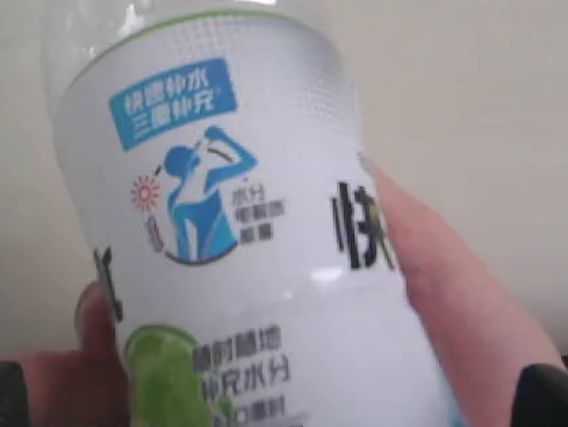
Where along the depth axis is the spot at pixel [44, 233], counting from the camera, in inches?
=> 11.0 inches
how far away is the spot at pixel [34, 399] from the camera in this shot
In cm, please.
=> 13.0 centimetres
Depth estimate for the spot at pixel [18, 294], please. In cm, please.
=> 27.2 centimetres
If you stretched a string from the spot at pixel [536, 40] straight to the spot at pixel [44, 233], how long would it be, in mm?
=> 238 millimetres
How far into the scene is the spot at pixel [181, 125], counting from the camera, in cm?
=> 10.7 centimetres
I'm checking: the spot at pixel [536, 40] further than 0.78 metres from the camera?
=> no
